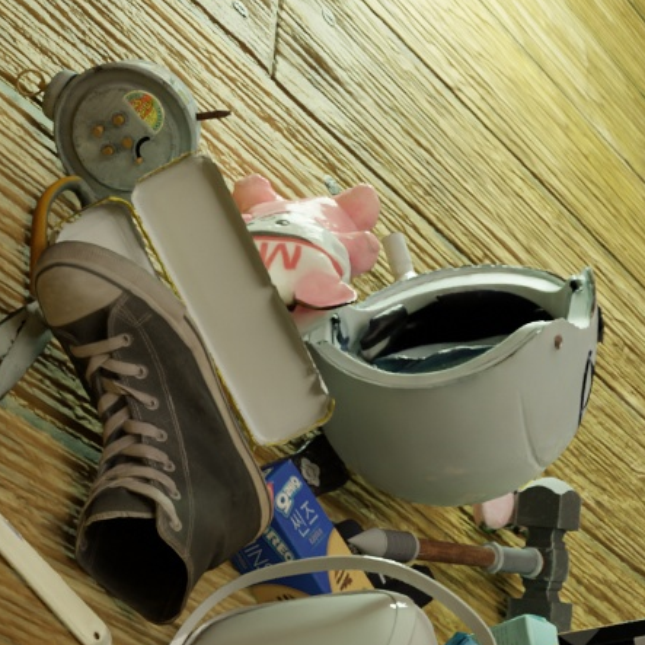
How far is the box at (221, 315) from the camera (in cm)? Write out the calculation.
Edges: (156, 172), (290, 444)
Real span across the line of sight: about 20.6 cm
Apparent span = sqrt((290 - 156)^2 + (444 - 172)^2) = 303 px
Focal length: about 1340 px
Depth = focal length * real span / apparent span = 1340 * 20.6 / 303 = 91.1 cm
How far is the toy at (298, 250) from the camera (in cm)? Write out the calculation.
Edges: (239, 179), (352, 302)
Real span across the line of sight: about 12.8 cm
Apparent span = sqrt((352 - 239)^2 + (302 - 179)^2) = 167 px
Depth = focal length * real span / apparent span = 1340 * 12.8 / 167 = 102.7 cm
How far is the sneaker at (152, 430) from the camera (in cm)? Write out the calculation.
Edges: (97, 244), (157, 624)
Real span across the line of sight: about 23.8 cm
Apparent span = sqrt((157 - 97)^2 + (624 - 244)^2) = 385 px
Depth = focal length * real span / apparent span = 1340 * 23.8 / 385 = 82.8 cm
